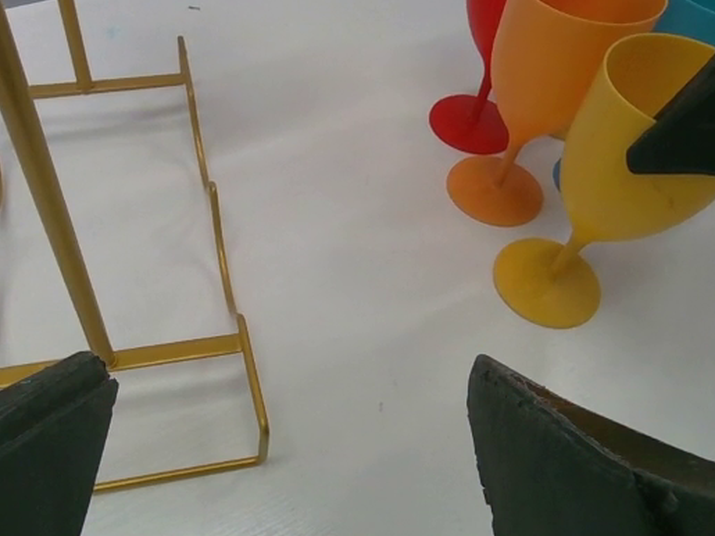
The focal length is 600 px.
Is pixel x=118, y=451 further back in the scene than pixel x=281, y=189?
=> no
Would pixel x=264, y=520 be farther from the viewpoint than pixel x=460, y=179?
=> no
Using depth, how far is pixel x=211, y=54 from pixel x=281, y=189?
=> 17.6 cm
